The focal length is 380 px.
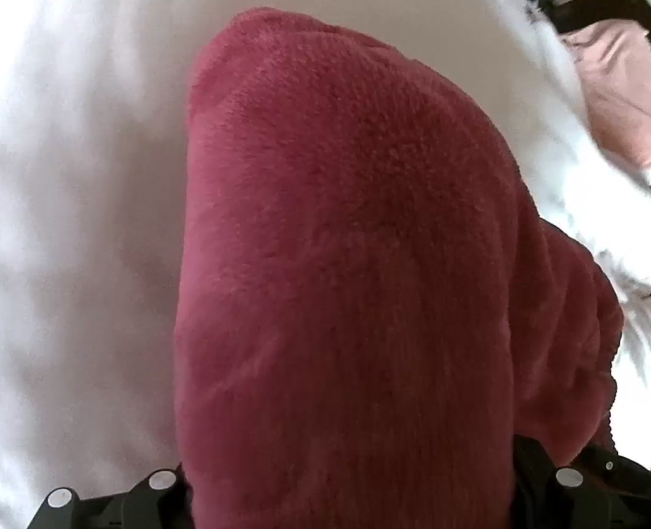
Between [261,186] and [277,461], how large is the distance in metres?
0.067

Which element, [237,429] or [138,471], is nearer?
[237,429]

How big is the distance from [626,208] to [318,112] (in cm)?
92.8

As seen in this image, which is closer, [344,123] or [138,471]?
[344,123]

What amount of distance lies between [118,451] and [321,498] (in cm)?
11.8

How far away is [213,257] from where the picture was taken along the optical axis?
0.100 meters

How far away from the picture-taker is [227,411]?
0.278 ft

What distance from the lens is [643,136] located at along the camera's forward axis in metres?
0.858

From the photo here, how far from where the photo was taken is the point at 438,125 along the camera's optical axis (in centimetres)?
10.0

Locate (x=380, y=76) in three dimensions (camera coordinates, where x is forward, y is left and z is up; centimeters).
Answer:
(10.2, -1.5, 5.6)

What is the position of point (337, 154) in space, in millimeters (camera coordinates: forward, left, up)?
(95, -3, 28)

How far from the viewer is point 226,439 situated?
0.083m

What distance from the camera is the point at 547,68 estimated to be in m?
1.024

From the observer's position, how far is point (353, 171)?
94mm

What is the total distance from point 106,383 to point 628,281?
3.034ft

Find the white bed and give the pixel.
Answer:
(18, 156)

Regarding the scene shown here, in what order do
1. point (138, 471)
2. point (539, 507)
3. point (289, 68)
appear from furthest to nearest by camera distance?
point (138, 471)
point (289, 68)
point (539, 507)

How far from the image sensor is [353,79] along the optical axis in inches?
3.95
